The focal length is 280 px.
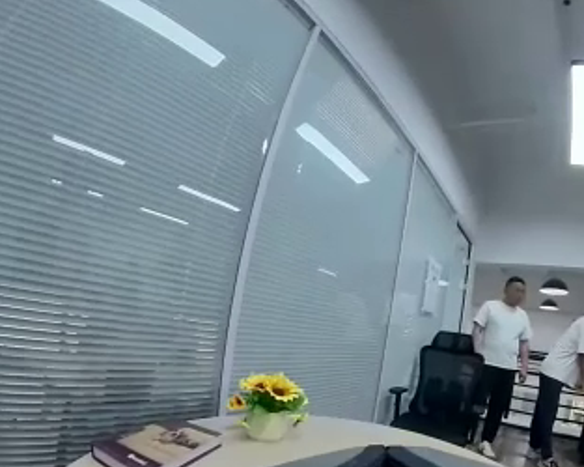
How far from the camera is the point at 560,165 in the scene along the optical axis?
98.43 inches

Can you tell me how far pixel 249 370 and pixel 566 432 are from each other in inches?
145.34

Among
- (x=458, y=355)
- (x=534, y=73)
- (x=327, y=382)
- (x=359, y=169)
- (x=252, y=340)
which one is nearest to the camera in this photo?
(x=252, y=340)

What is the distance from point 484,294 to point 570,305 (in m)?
1.456

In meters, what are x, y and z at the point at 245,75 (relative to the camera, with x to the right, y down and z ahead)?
(-0.189, -0.576, 1.061)

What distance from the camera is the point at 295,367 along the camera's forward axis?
1102 millimetres

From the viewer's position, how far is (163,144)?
2.853 ft

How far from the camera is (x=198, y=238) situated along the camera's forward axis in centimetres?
92.3

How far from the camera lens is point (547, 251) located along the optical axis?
2419mm

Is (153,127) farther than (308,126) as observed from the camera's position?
No

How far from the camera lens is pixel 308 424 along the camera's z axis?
0.731 meters

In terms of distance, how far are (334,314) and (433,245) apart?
133.0cm

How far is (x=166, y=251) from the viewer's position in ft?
2.806

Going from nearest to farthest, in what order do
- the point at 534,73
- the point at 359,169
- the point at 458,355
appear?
the point at 359,169 → the point at 458,355 → the point at 534,73

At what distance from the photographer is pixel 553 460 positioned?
1.175 meters

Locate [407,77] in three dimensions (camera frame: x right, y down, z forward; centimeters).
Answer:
(76.2, -118.9, 193.9)

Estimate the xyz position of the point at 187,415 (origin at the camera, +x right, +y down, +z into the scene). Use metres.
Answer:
(-0.369, 0.548, 0.802)

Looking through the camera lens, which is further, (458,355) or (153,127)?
(458,355)

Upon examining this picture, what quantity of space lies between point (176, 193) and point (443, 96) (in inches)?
101.59

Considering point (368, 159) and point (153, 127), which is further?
point (368, 159)

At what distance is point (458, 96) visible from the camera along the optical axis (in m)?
2.592

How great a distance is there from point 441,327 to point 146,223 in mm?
2481

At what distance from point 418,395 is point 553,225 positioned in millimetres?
2705
